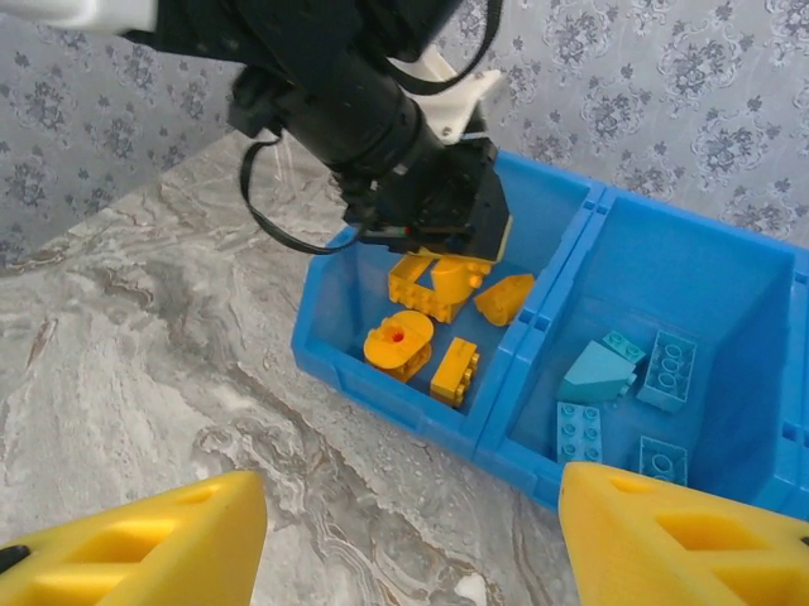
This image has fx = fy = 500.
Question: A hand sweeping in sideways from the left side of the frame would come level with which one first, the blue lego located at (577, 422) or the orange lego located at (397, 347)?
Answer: the orange lego

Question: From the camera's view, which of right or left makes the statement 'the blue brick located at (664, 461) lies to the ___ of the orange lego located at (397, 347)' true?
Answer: right

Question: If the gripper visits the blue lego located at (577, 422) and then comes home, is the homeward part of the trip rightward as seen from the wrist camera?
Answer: no

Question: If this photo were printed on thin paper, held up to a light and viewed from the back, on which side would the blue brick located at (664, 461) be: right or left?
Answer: left

